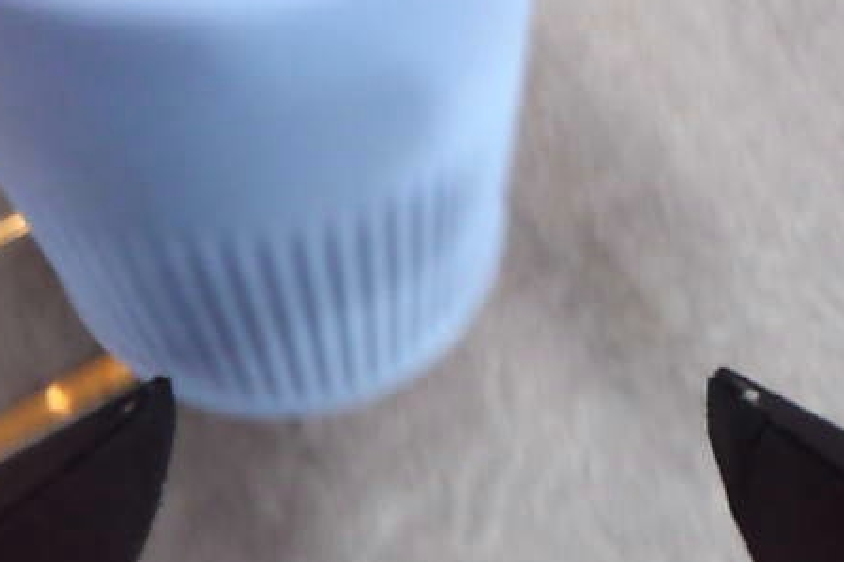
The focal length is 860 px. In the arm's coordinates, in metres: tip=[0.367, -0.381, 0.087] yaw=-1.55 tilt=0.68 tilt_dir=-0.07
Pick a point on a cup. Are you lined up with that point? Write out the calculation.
Cup: at (222, 57)
Spot straight below the gripper: (420, 439)
Gap right in the image: about -0.028 m
Gap up in the image: about 0.033 m
Image right, in the arm's axes = (cos(yaw), sin(yaw)) = (cos(-1.55), sin(-1.55)) = (0.021, -1.000)
Image up, in the arm's axes = (-sin(yaw), cos(yaw)) = (1.000, 0.021)
Move = gap right * image right + gap up * image up = -0.028 * (0.021, -1.000) + 0.033 * (1.000, 0.021) = (0.032, 0.029) m
New position = tip + move = (0.367, -0.381) + (0.032, 0.029) = (0.399, -0.352) m
Length of the move = sqrt(0.032^2 + 0.029^2) = 0.043 m
Lined up (within 0.02 m)? 0.043 >= 0.02, so no
